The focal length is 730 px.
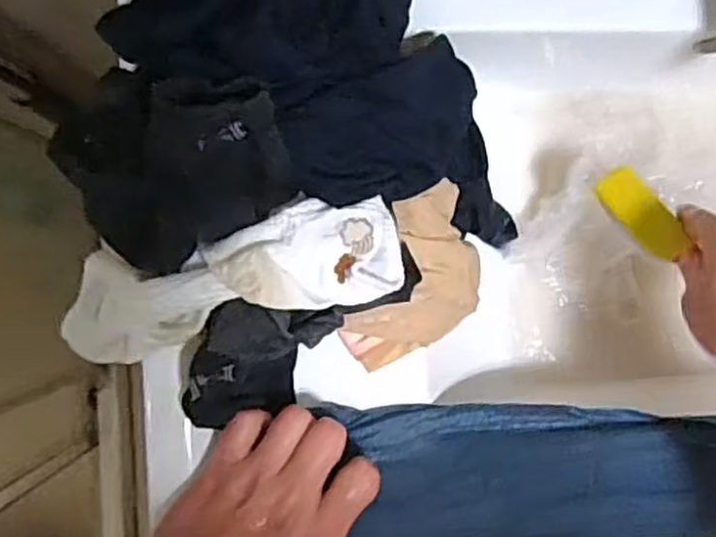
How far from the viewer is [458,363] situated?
57.6 cm

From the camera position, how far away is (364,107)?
0.431m

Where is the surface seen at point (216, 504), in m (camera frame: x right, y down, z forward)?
(-0.079, 0.135, 0.441)

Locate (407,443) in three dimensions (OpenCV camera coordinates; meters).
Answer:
(0.034, 0.115, 0.486)

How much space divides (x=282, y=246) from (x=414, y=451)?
169 mm

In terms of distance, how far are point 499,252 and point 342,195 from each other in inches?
7.85

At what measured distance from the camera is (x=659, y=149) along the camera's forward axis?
1.993 feet

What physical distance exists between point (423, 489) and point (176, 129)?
0.268 meters

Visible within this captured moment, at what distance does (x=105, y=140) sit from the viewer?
415mm

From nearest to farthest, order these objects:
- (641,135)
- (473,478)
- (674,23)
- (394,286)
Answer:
(394,286) → (473,478) → (674,23) → (641,135)

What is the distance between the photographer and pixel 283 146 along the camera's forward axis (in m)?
0.412

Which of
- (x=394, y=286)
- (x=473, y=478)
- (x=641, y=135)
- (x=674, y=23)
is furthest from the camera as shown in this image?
(x=641, y=135)

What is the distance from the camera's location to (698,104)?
621mm

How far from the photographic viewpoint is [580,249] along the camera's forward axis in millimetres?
580

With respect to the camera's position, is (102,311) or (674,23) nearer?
(102,311)

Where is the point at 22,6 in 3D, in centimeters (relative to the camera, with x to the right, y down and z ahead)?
(-30.4, -24.2, 71.7)

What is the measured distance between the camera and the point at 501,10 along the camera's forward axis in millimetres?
548

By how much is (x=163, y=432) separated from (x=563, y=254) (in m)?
0.325

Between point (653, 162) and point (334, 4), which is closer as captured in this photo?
point (334, 4)

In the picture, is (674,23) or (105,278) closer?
(105,278)

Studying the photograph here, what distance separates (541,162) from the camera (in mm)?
612

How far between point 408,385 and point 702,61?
39.1cm

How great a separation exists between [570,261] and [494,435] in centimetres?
16.9
